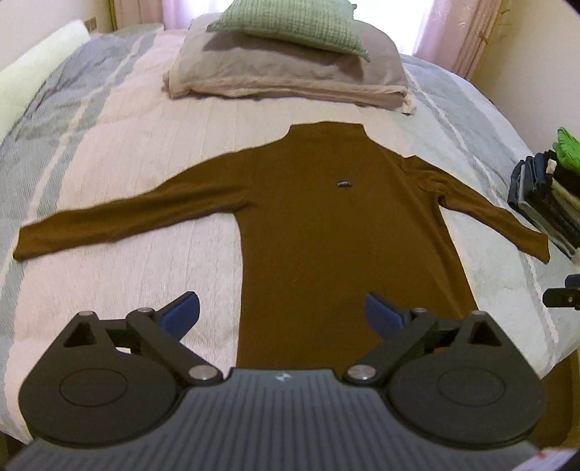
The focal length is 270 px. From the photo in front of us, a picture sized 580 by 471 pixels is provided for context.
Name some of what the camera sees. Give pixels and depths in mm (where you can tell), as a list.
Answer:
- green cushion (290, 25): 547 mm
- bed (120, 152): 530 mm
- small dark label (343, 183): 526 mm
- white pillow (32, 79)
- grey pillow (290, 78): 647 mm

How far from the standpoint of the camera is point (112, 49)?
0.868m

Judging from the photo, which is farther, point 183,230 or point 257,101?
point 257,101

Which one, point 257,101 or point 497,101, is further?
point 497,101

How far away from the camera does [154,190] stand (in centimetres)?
47.8

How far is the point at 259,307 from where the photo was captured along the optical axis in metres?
0.368

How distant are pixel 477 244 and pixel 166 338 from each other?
23.83 inches

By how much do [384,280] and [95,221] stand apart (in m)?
0.524

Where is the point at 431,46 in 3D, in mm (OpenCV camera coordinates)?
(1062, -1392, 1408)

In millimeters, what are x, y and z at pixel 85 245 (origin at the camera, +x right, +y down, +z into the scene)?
(-370, 17, 394)

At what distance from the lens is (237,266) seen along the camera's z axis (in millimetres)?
409

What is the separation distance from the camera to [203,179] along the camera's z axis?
1.640ft

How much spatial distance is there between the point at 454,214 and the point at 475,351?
22.15 inches

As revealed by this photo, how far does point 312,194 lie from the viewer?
1.650ft

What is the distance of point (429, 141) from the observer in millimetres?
672

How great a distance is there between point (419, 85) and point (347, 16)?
489 mm

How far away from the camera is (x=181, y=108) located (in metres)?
0.628

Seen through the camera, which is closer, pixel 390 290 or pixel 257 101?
pixel 390 290
